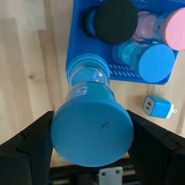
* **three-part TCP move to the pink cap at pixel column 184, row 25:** right by 105 mm / up by 59 mm / forward by 95 mm
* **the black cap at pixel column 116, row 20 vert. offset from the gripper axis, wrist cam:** up by 63 mm
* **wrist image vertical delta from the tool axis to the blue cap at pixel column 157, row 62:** up by 19 mm
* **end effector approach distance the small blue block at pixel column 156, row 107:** 171 mm
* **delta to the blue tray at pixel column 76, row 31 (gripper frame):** left by 9 mm / up by 52 mm / forward by 134 mm
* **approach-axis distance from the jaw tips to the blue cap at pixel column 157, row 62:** 92 mm
